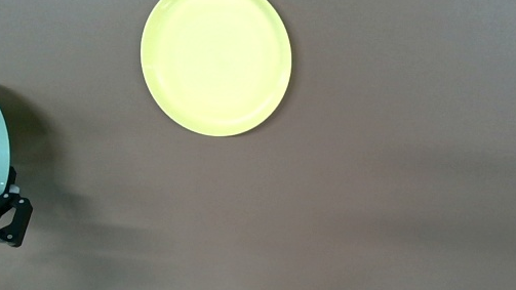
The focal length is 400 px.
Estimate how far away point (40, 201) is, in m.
0.586
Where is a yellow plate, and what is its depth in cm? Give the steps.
Pixel: (213, 46)
Endpoints: (141, 56), (290, 56)
Size in pixels = 290 - 141 = 149 px
Actual size ≈ 18.4 cm
Depth = focal length * actual size / size in pixels = 400 * 18.4 / 149 = 49.4 cm
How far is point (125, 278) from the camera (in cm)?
62.4
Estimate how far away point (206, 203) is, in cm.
56.9
